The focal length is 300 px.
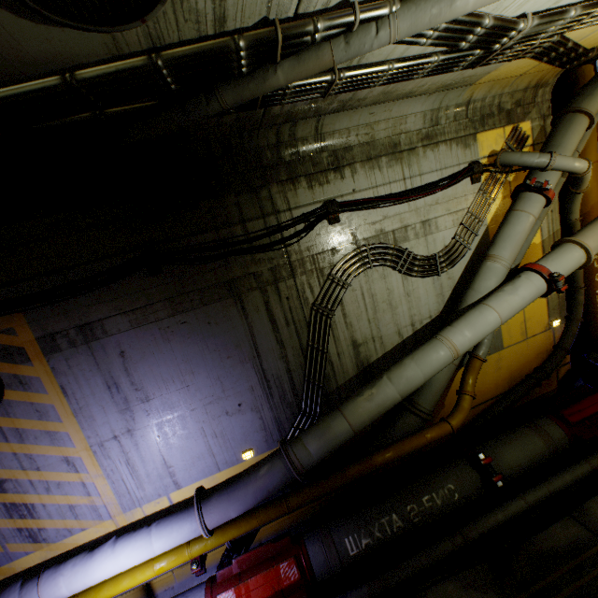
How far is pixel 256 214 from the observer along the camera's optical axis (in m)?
4.84

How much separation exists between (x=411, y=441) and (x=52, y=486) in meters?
5.78

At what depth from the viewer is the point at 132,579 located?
4109mm

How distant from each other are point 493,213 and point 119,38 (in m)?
6.51

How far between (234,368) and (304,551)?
10.2ft

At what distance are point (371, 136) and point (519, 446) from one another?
6.27 meters

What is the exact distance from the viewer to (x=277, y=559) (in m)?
4.79

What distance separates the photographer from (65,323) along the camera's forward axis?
14.4 feet

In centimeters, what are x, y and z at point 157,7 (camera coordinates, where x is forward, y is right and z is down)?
(172, -81, -167)

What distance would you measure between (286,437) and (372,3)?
585 centimetres

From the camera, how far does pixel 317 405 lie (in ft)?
18.4

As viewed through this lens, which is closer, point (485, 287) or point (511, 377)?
point (485, 287)

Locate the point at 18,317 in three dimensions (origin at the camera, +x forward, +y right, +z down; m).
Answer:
(4.23, -3.97, 0.26)

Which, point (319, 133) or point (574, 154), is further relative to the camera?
point (574, 154)

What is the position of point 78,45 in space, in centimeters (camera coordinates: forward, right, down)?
(194, -143, -165)

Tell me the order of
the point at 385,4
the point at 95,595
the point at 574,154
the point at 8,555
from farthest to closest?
the point at 574,154, the point at 8,555, the point at 95,595, the point at 385,4

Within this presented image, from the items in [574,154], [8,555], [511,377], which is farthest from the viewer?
[511,377]

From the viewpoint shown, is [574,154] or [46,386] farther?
[574,154]

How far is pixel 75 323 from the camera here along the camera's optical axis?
442cm

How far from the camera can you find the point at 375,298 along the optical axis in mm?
5621

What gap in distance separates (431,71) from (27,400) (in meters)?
7.11

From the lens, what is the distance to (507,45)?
346cm

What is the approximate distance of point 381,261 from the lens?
5.47 meters
